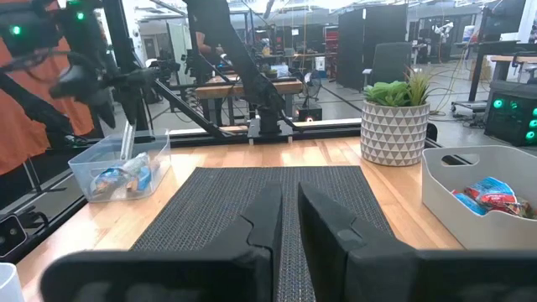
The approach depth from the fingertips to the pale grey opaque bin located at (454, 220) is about twenty centimetres.
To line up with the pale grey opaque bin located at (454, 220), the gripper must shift right.
